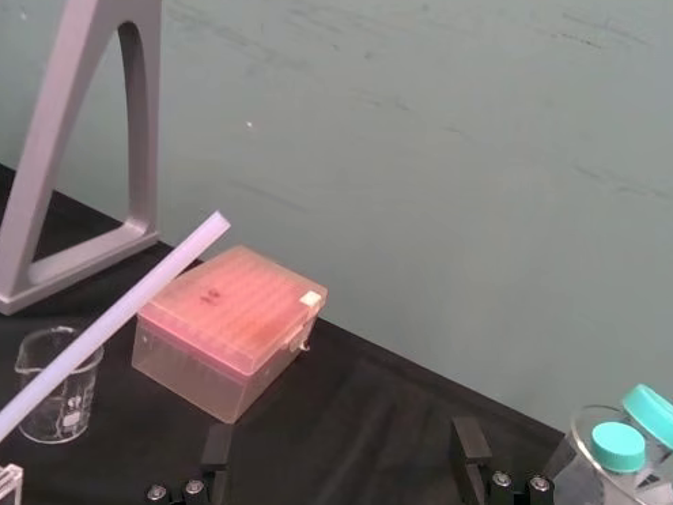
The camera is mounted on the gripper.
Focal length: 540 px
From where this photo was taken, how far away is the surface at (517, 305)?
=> Looks like 69.5 cm.
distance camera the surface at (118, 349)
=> I'd estimate 34.9 cm.
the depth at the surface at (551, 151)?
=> Its depth is about 62.5 cm.
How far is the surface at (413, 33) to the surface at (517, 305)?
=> 36.0 cm
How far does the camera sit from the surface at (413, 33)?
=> That's 62.8 cm.
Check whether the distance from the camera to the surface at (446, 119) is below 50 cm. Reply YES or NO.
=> NO
